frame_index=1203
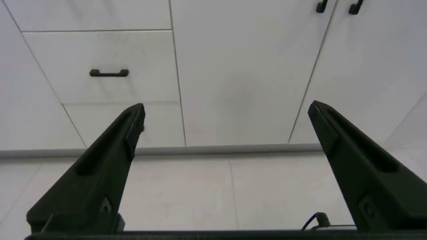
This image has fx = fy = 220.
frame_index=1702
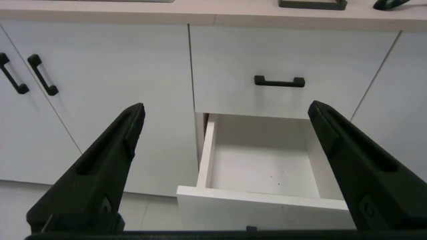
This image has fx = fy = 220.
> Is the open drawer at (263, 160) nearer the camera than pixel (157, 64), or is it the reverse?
Pixel (157, 64).
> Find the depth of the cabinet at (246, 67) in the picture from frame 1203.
60.7 cm.
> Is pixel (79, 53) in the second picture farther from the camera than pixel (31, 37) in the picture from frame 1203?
No.
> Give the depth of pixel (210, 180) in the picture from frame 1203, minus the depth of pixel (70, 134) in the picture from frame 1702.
17.9 cm.
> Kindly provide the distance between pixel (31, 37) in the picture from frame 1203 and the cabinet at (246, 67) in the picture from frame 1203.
55.3 cm.
